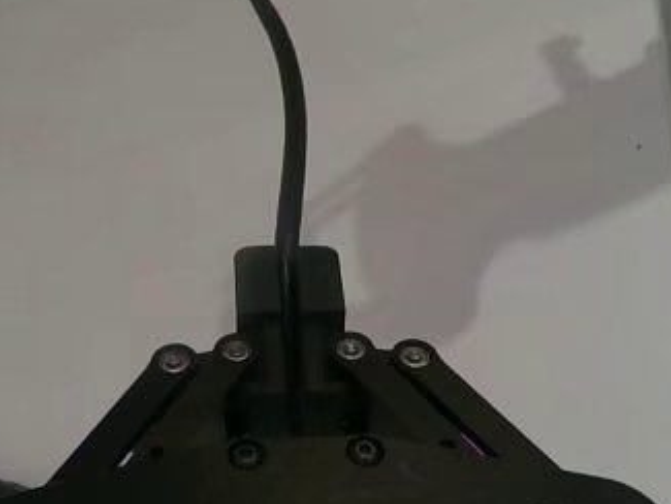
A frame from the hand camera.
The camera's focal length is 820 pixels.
sensor-to-surface at [422, 166] distance	0.367 metres.
the surface at [73, 48]/the surface at [523, 203] closer to camera	The surface at [523, 203].
depth at the surface at [449, 110]	0.379 metres.
nearest to cam (the surface at [261, 488]|the surface at [610, 91])	The surface at [261, 488].
depth to the surface at [500, 195]	0.338 metres.
